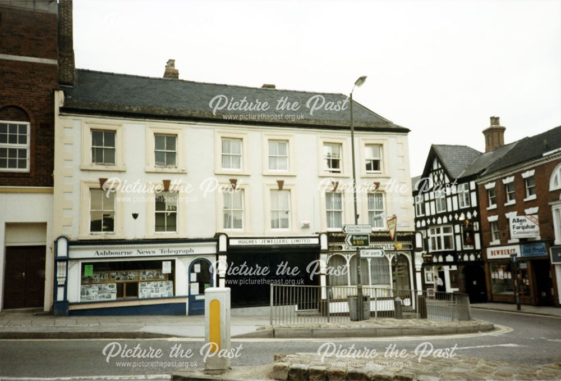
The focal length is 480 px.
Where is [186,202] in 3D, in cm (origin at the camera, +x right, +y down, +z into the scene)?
(-421, 54, 2133)

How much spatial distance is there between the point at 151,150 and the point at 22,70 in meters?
6.20

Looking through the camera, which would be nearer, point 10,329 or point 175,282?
point 10,329

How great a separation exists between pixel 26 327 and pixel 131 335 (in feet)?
11.3

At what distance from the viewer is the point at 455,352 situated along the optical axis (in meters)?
10.8

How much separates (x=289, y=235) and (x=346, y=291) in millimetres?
4617

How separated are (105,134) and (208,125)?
4560 millimetres

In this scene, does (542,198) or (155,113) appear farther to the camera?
(542,198)

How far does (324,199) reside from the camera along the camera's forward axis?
23.3 metres

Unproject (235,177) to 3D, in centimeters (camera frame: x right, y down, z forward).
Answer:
(-211, -59, 2228)

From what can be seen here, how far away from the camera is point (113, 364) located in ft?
28.8

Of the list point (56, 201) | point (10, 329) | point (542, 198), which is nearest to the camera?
point (10, 329)

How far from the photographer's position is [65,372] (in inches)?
316

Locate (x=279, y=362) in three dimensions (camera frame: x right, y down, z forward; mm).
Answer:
(-22, 2702, 7504)

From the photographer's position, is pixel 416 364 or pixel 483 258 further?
pixel 483 258

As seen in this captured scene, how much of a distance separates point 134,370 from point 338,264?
1566 centimetres

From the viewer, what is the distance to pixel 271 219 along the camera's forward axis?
2264cm

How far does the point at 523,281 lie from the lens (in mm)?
31844

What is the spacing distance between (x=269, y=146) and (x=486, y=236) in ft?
69.5

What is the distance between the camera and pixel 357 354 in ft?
33.2

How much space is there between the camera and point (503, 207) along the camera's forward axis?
3391 cm

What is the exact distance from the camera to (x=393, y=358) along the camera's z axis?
873cm

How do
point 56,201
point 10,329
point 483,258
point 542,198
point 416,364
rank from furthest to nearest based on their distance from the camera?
point 483,258 → point 542,198 → point 56,201 → point 10,329 → point 416,364
